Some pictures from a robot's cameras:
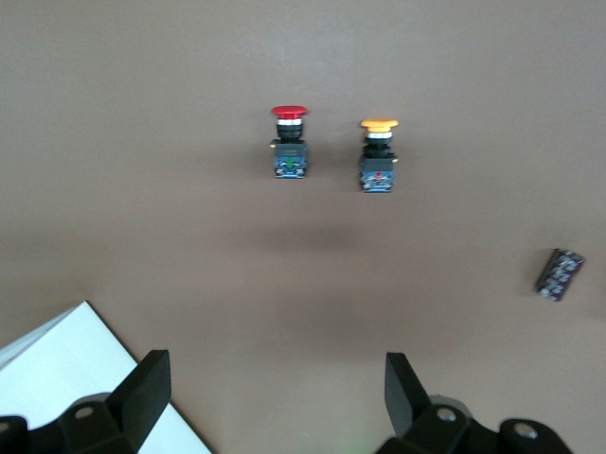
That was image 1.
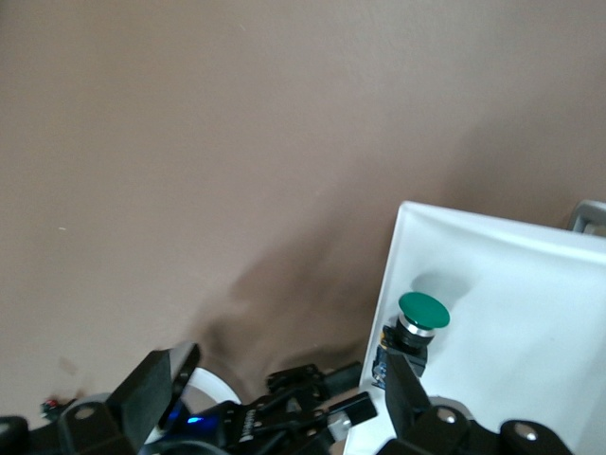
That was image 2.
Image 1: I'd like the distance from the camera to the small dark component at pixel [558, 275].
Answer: Depth: 44.8 centimetres.
